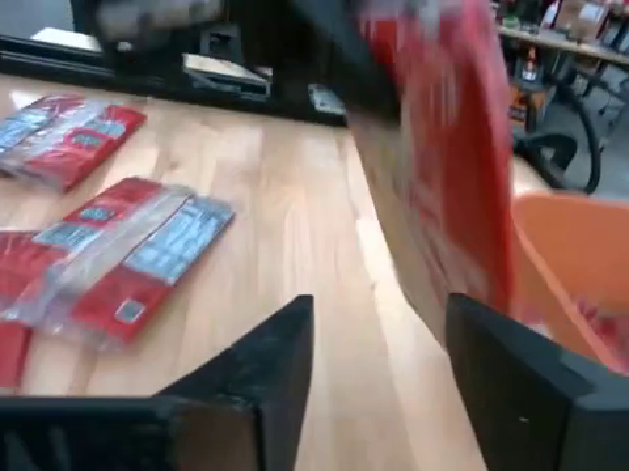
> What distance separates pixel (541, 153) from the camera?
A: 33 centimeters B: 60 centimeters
B: 60 centimeters
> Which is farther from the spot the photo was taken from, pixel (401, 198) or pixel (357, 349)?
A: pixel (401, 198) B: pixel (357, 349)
B: pixel (357, 349)
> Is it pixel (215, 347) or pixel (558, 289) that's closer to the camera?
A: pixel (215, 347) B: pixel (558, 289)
B: pixel (558, 289)
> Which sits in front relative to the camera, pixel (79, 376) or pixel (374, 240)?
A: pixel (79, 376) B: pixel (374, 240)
A: pixel (79, 376)
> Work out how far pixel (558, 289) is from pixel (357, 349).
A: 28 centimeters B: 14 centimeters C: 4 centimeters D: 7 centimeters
B: 14 centimeters
